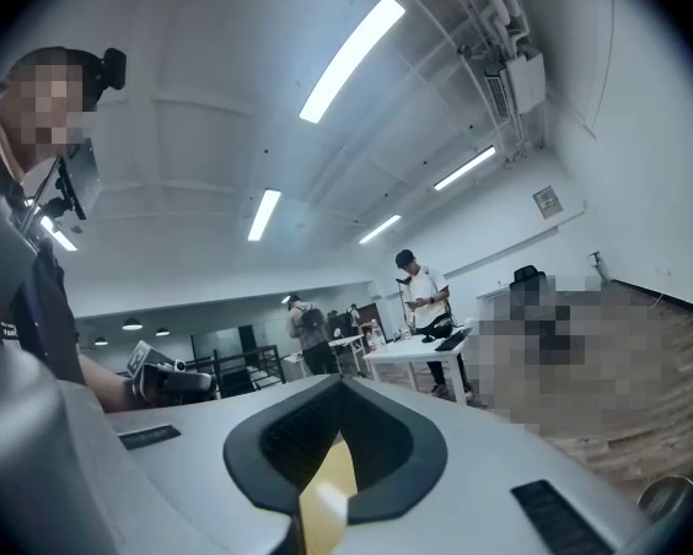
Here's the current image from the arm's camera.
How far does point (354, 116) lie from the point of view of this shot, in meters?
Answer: Approximately 2.174 m.
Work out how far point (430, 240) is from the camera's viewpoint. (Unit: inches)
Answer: Maybe 191.6 in.
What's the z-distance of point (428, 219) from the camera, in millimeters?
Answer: Approximately 4860 mm.
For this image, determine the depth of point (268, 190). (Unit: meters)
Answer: Estimated at 2.129 m.
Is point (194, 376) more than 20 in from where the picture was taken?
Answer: no
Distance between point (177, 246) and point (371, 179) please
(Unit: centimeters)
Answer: Approximately 455.2 cm.
